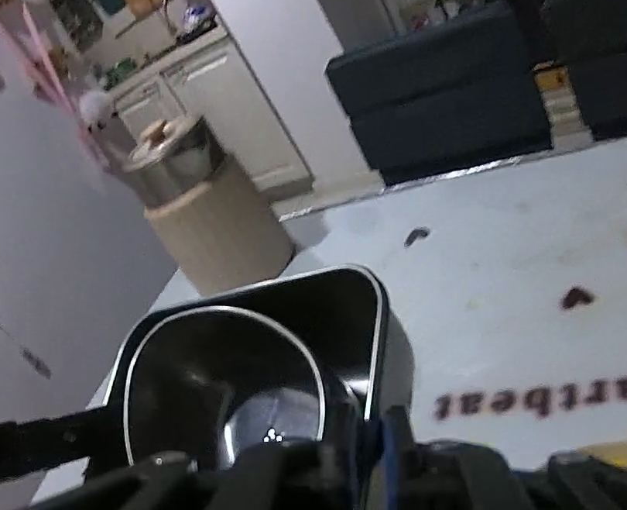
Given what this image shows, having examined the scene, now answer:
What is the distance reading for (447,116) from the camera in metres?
0.96

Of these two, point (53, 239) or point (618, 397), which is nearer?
point (618, 397)

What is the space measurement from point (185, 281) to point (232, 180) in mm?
246

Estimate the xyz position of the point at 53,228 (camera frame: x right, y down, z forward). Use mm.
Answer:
(-558, -62, 1145)

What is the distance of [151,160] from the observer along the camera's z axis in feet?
1.98

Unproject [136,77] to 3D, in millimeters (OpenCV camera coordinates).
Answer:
(-814, -808, 2448)

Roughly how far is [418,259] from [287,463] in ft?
1.70

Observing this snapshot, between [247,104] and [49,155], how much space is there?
1.29 m

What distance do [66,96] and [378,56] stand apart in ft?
2.29

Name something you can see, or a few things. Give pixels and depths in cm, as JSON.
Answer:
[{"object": "bowl", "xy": [225, 373], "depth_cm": 21.1}]

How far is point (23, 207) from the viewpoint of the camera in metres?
1.09

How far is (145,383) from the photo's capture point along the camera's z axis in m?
0.21

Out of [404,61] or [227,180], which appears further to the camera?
[404,61]

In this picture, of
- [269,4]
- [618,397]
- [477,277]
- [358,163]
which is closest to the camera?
[618,397]

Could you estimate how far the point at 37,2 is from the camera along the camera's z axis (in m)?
1.14

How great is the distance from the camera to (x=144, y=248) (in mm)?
1311

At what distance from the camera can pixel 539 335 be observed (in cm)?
43.0

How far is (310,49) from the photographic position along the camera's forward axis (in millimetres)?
2053
